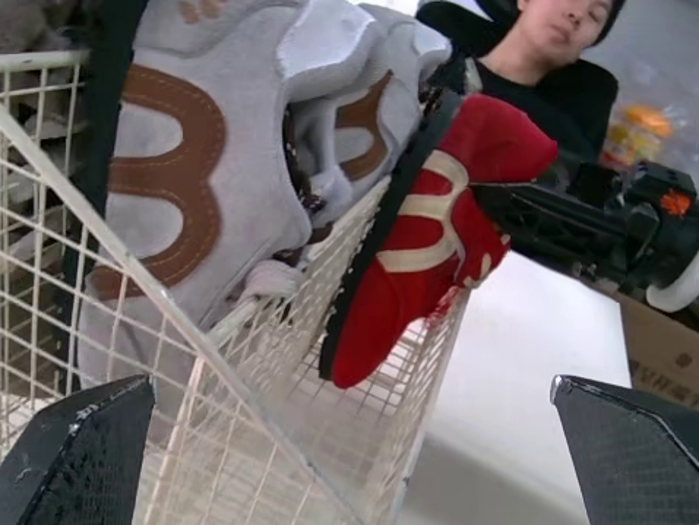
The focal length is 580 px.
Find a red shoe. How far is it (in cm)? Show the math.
Pixel: (435, 243)
Edges: (366, 378), (507, 103)
Span in the image = sqrt((507 - 366)^2 + (378 - 103)^2) = 309 px
Actual span ≈ 15.6 cm
Distance = focal length * actual span / span in the image = 580 * 15.6 / 309 = 29.3 cm
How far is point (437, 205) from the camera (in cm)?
28.5
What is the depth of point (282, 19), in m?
0.148
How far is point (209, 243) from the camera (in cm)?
16.0
